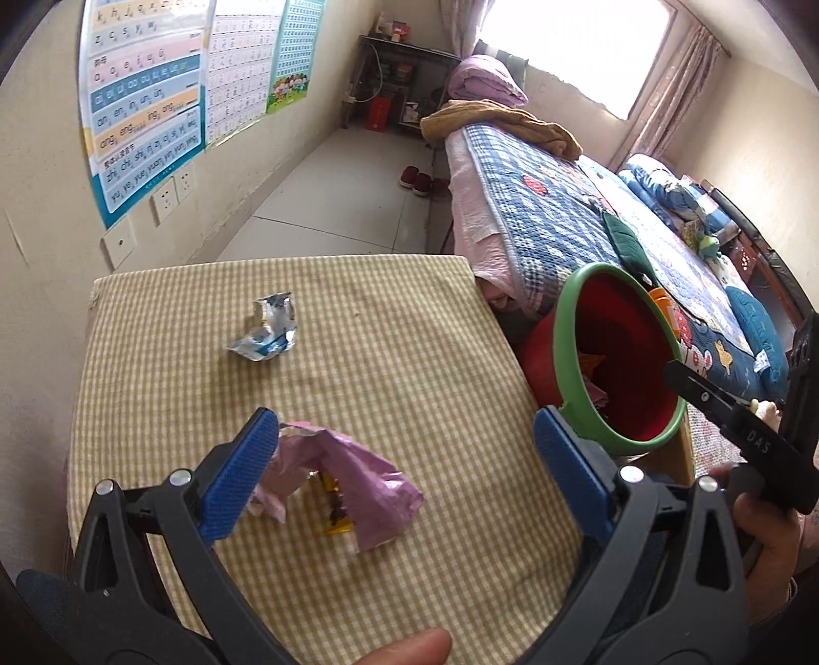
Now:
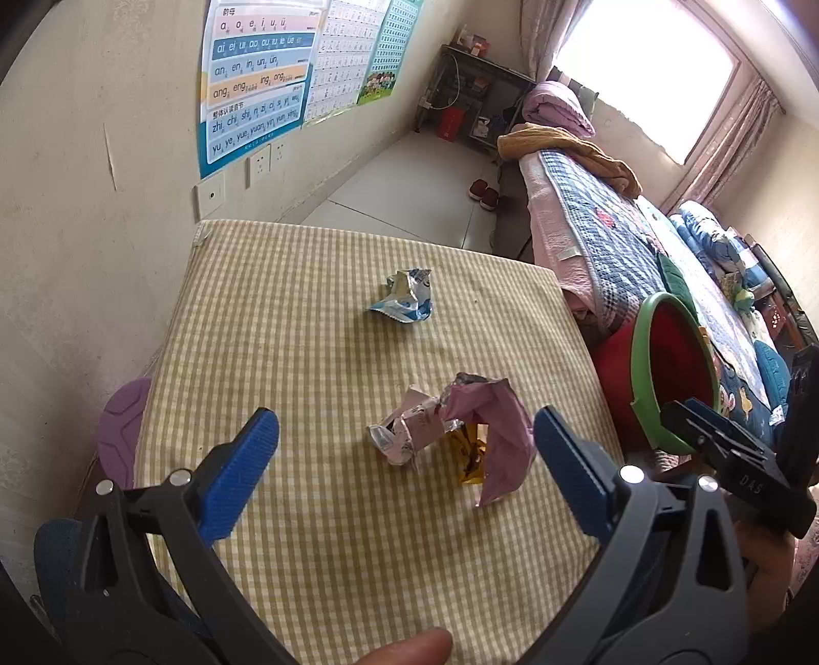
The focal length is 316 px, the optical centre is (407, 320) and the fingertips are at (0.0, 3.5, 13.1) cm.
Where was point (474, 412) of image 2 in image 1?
[315, 462]
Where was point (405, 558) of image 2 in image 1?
[289, 604]
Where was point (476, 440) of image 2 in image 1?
[333, 488]
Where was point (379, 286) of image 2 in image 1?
[246, 319]
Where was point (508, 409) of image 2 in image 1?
[342, 461]
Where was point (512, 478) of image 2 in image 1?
[386, 523]
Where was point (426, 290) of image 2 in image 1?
[288, 316]
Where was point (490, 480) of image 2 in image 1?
[362, 527]
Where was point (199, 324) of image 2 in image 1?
[93, 388]
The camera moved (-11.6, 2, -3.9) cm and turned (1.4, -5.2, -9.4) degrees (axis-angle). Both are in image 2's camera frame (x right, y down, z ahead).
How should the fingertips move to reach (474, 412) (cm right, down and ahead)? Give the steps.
Same point in image 1: (315, 462)
Lens distortion: too large to triangulate
Estimated depth ≈ 23.3 cm
Right of the camera ≈ 5.2 cm
Down from the camera ≈ 7.1 cm
From the fingertips = (right, down, depth) - fingertips = (5.2, 7.1, 23.3) - (0.0, 3.5, 13.1) = (5.2, 3.6, 10.2) cm
Would closing now pinch that exact spot? no
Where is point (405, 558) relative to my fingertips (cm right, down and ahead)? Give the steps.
Same point in image 1: (289, 604)
Lens distortion: too large to triangulate
Estimated depth ≈ 20.6 cm
Right of the camera ≈ -0.2 cm
Down from the camera ≈ 19.7 cm
From the fingertips = (right, down, depth) - fingertips = (-0.2, 19.7, 20.6) - (0.0, 3.5, 13.1) = (-0.2, 16.2, 7.5) cm
Would closing now pinch that exact spot? no
